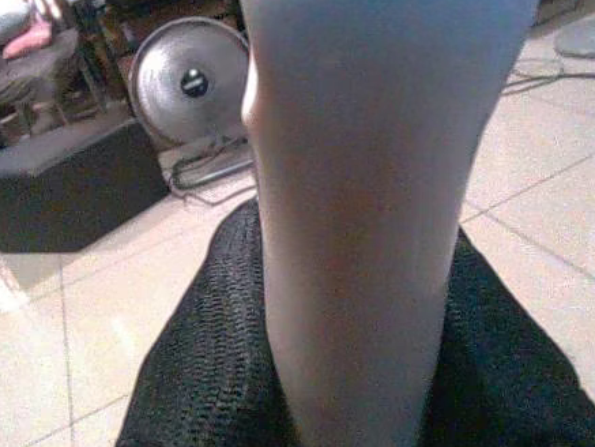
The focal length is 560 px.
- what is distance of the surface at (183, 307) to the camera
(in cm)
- 7.4 centimetres
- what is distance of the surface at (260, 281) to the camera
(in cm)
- 6.3 centimetres
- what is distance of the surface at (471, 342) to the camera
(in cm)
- 6.2 centimetres
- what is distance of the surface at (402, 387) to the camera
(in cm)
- 6.2 centimetres
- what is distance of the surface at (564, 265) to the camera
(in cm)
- 116.8 centimetres
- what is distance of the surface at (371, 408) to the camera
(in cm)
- 6.2 centimetres
